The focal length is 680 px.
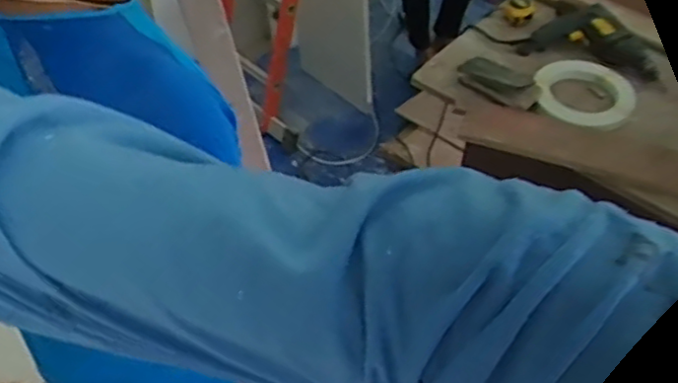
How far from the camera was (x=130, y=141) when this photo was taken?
273mm

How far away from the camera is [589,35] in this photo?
145.2 centimetres

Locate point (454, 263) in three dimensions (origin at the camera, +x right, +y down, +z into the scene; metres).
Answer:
(0.038, 0.024, 0.226)

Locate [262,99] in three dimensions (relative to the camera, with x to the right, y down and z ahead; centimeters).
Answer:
(-29.4, -35.5, 263.1)

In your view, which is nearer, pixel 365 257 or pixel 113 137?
pixel 365 257

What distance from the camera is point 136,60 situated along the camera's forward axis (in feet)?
1.80

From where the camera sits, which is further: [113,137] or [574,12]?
[574,12]

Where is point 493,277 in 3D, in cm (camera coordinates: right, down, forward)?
(4.9, 2.7, 21.6)

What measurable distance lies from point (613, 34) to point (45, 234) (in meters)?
1.41

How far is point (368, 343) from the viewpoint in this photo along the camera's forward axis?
0.24m

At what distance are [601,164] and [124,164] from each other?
1.10 m

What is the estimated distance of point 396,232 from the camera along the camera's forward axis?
0.23 m

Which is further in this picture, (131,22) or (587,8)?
(587,8)

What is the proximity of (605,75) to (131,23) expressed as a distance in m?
1.11

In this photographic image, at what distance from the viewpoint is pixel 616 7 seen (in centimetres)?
152.5

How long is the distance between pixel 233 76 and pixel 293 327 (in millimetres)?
803

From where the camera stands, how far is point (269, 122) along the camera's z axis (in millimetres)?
2612

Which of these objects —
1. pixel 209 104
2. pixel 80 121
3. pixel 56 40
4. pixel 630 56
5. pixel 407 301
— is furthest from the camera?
pixel 630 56

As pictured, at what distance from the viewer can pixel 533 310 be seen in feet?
0.71

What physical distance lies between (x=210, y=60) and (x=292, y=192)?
2.525 ft

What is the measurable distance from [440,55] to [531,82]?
21.1cm

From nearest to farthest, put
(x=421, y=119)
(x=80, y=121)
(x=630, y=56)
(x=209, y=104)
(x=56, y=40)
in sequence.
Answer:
(x=80, y=121) < (x=56, y=40) < (x=209, y=104) < (x=630, y=56) < (x=421, y=119)

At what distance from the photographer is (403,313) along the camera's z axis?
230mm
